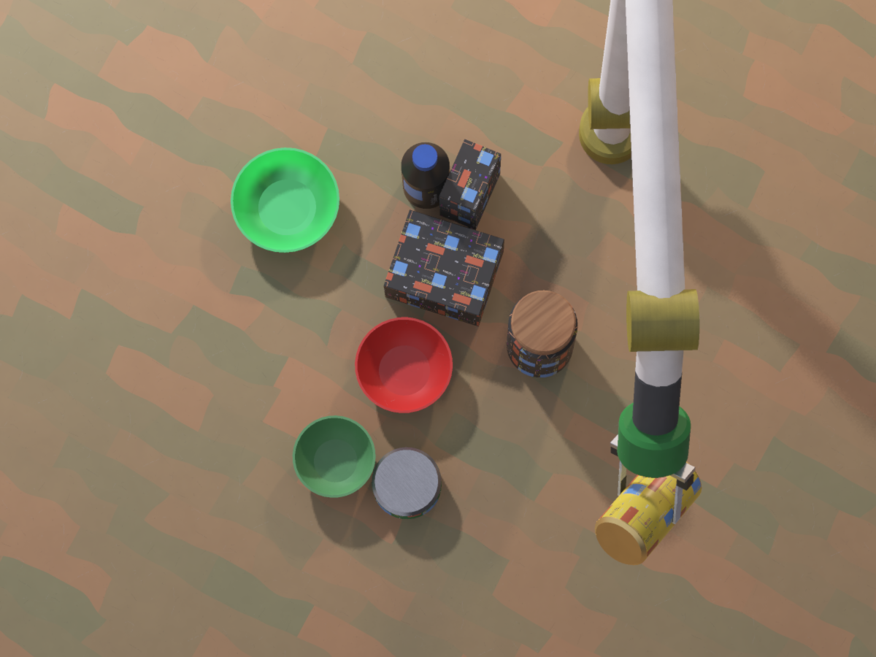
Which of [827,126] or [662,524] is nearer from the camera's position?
[662,524]

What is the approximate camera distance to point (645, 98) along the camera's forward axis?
222.8 centimetres

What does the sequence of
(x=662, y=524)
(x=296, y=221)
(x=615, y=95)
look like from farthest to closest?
(x=296, y=221), (x=615, y=95), (x=662, y=524)

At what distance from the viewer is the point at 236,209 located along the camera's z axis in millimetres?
2789

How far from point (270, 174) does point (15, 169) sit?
12.88 inches

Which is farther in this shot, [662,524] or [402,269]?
[402,269]

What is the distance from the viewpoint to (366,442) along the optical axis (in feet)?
8.95

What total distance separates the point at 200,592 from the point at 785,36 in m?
1.03

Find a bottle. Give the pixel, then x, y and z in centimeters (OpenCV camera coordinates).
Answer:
[424, 174], at (-1.7, -18.9, 271.5)

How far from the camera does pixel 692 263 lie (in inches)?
110.18

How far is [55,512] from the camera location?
2.74 metres

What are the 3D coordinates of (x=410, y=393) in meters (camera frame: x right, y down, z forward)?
(-0.034, 0.080, 2.762)

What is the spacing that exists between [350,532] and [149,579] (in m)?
0.25

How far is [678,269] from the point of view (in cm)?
221.3

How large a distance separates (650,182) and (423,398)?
624 millimetres

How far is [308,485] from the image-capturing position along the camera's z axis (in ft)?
8.90

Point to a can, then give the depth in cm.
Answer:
(642,517), 237.2 cm

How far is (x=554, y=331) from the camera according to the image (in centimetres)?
264.1

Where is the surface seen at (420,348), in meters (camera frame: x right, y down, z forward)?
(-0.021, 0.025, 2.772)
